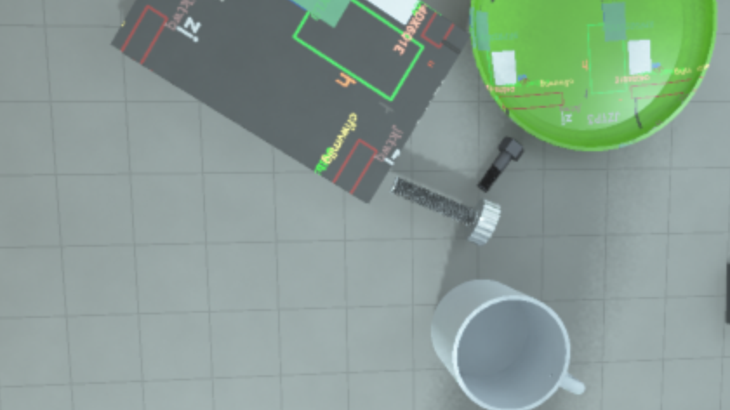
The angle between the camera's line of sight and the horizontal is 86 deg.
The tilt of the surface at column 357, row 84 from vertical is 90 deg.
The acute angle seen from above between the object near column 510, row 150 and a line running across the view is 54 deg.
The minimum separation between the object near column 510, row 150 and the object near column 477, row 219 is 0.7 cm.
